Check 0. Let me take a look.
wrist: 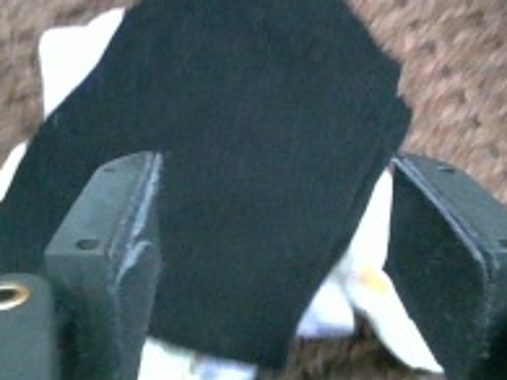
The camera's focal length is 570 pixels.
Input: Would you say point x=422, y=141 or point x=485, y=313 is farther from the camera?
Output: point x=422, y=141
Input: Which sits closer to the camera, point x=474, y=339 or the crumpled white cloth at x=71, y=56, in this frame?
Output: point x=474, y=339
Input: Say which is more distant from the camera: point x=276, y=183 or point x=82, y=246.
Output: point x=276, y=183
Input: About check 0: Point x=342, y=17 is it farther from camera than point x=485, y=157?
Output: no
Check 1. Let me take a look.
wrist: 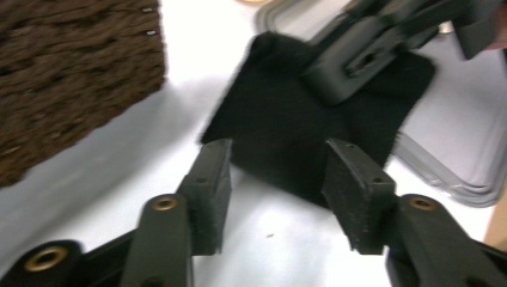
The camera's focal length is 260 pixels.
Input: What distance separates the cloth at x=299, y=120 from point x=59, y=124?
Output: 104 mm
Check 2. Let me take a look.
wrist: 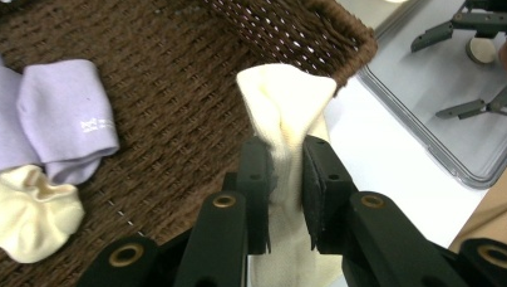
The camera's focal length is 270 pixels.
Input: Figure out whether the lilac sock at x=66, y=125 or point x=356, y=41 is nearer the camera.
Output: point x=356, y=41
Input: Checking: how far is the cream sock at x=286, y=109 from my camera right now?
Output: 108 mm
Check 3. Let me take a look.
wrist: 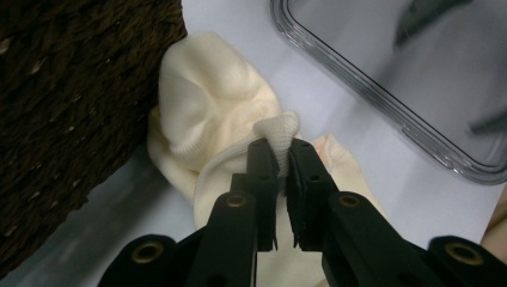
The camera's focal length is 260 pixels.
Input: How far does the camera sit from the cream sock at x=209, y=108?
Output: 98 mm
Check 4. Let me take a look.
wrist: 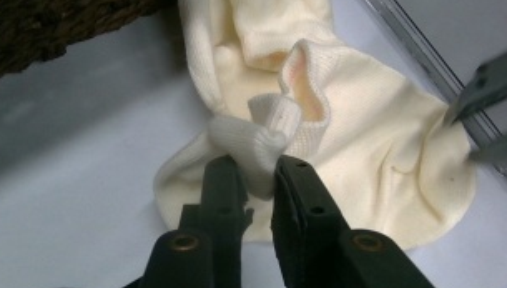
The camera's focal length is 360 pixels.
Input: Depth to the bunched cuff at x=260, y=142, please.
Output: 93 mm
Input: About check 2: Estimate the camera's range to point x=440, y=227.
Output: 269 mm
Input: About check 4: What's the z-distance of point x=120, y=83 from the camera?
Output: 133 mm
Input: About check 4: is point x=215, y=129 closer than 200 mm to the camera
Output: yes
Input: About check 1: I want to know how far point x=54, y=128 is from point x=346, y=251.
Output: 145 mm
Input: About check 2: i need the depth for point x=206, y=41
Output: 267 mm
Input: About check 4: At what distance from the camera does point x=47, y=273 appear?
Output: 103 mm
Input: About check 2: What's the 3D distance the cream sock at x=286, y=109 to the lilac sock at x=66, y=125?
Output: 190 mm
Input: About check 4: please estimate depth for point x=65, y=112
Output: 121 mm
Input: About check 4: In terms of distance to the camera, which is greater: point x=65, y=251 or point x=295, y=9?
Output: point x=295, y=9
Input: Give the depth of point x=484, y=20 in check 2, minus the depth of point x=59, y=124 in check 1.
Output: 147 mm
